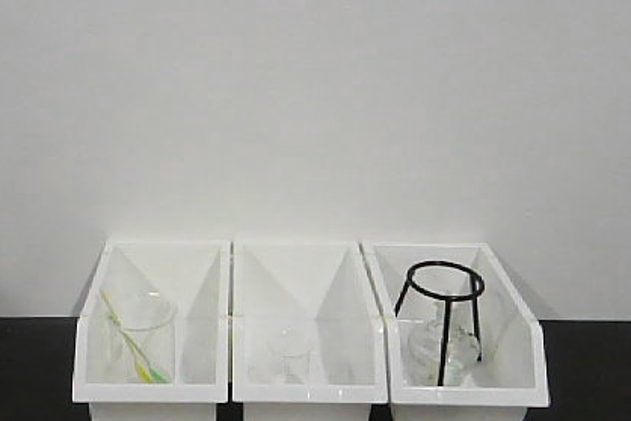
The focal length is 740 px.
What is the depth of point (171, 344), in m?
0.887
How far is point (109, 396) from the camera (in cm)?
73.9
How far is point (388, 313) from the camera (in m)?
0.775
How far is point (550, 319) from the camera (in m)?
0.967
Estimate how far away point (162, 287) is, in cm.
93.6
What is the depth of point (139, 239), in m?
0.917
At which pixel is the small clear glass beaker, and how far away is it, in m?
(287, 358), 0.867 m
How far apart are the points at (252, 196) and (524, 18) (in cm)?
36.2
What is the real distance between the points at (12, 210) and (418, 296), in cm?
51.1
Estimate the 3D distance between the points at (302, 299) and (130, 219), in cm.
23.8
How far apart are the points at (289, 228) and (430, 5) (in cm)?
30.3
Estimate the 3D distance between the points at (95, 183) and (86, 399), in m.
0.272
